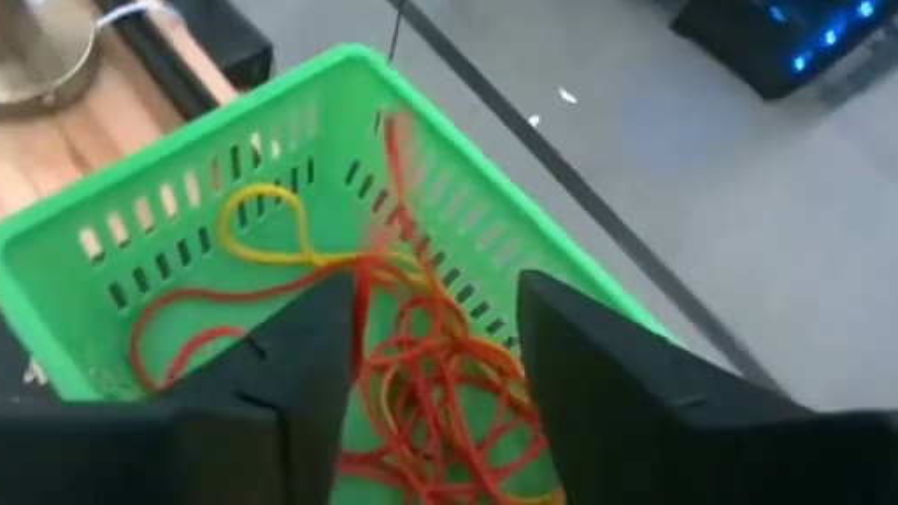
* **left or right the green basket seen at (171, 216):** left
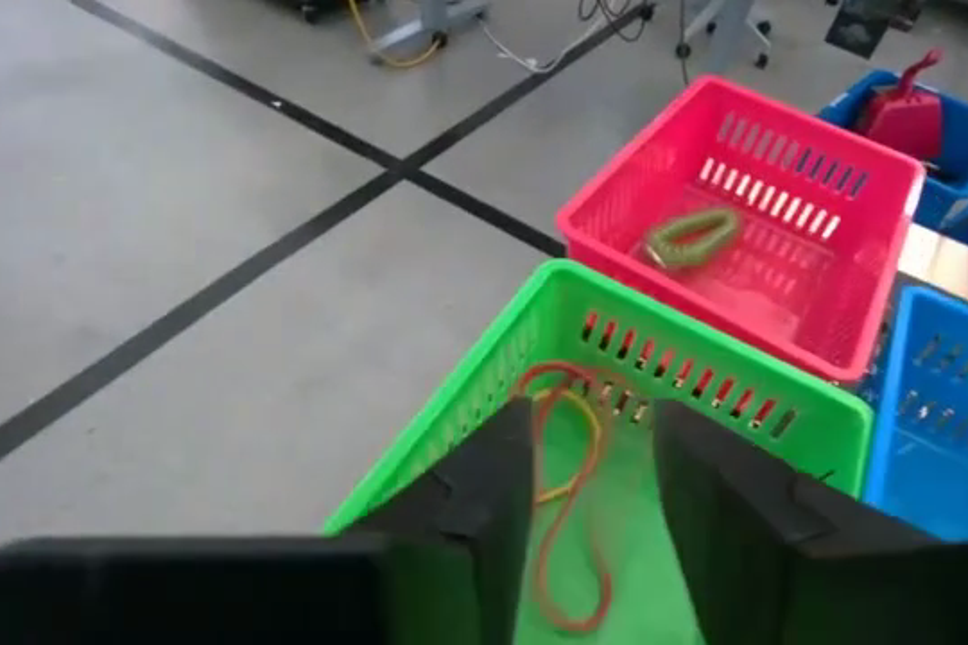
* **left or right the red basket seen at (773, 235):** right
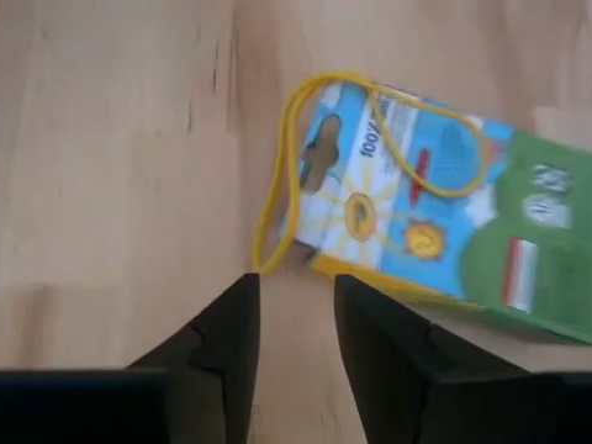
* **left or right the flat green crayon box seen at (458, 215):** right
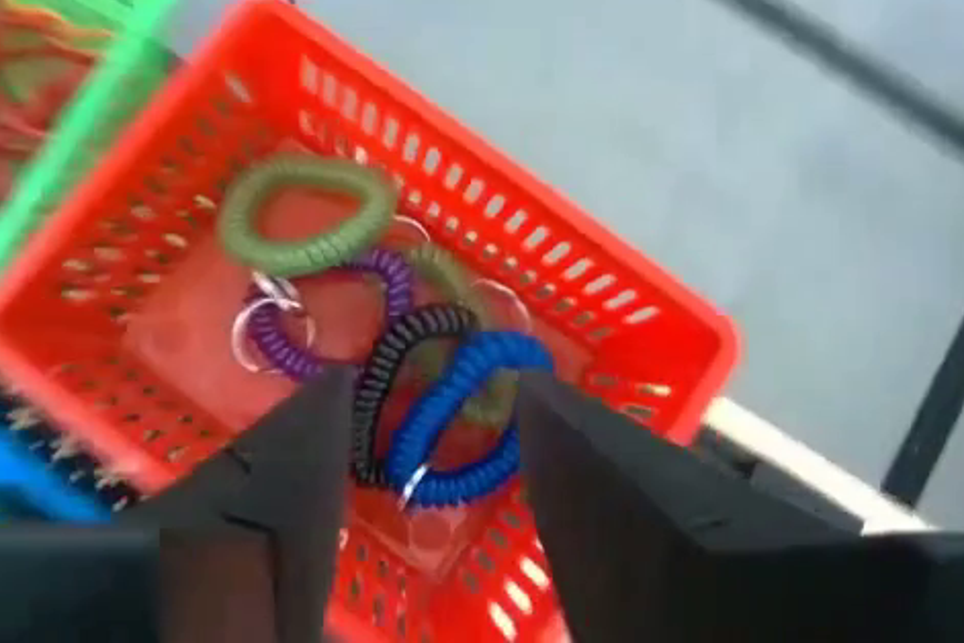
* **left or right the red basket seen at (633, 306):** right
